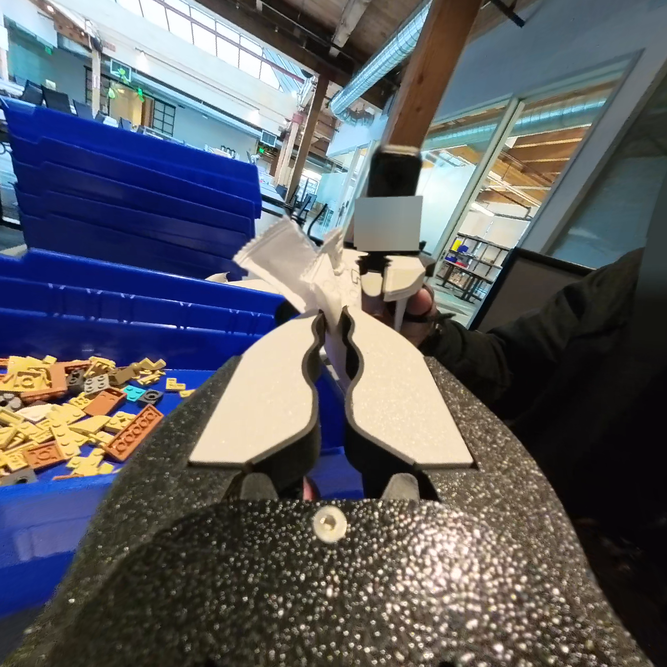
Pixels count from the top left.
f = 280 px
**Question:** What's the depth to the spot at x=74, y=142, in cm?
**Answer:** 34.2

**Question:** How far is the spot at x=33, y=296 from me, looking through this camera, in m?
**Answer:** 0.223

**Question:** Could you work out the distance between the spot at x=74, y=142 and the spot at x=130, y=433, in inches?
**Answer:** 14.6

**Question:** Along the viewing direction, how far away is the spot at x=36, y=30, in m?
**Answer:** 4.468

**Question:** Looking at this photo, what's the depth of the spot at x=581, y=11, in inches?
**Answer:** 81.5

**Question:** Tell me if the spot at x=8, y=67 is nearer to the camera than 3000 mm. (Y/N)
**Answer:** N.

